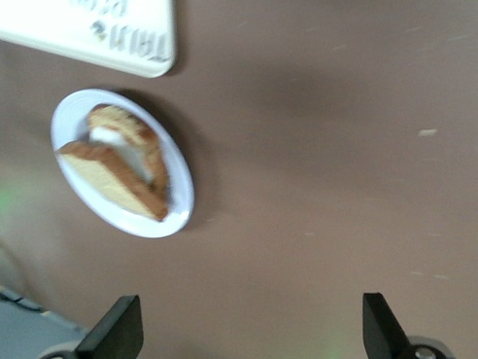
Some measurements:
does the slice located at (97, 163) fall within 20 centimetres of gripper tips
no
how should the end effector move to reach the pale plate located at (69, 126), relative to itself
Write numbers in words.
left by twenty-six centimetres / up by seven centimetres / forward by thirty-four centimetres
